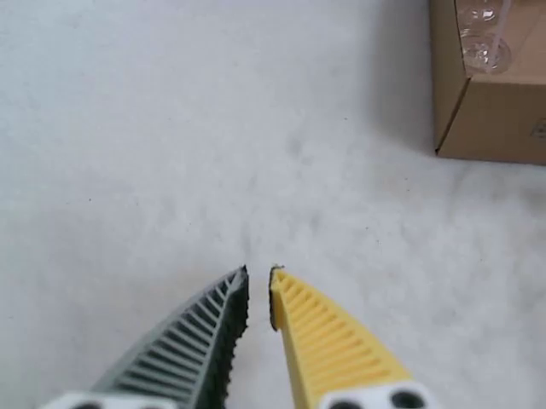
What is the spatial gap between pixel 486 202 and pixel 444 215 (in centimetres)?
2.2

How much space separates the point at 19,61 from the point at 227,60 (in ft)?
0.501

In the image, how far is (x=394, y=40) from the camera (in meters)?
0.251

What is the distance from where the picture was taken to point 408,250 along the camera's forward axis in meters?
0.182

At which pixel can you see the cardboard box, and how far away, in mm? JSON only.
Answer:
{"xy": [488, 123], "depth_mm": 181}

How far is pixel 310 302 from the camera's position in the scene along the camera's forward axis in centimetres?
11.6

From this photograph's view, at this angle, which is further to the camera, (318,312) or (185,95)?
(185,95)

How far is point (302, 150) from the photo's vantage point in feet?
0.708

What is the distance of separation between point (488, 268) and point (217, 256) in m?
0.125

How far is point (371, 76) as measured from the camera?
0.238 m

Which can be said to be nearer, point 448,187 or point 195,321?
point 195,321

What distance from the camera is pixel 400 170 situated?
8.00 inches

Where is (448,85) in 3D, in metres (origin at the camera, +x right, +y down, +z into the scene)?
(0.090, -0.062, 0.200)

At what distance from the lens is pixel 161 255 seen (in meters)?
0.193

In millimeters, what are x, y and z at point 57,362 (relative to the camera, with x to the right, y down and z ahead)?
(-97, 70, 172)

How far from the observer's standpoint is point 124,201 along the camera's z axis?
211mm

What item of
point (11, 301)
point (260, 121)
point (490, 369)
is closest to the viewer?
point (490, 369)

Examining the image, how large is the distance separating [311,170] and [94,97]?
154 millimetres
